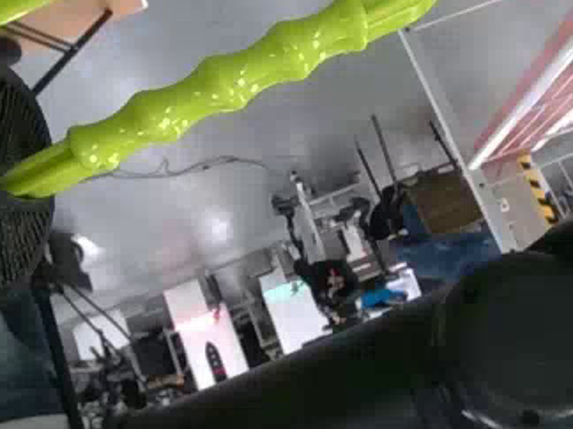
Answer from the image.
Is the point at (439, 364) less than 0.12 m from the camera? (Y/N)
N
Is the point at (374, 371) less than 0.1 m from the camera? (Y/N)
N
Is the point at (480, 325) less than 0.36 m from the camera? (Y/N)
Y
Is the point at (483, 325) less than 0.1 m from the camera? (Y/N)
N
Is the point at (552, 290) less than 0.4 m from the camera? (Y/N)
Y
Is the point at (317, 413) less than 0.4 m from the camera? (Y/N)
Y
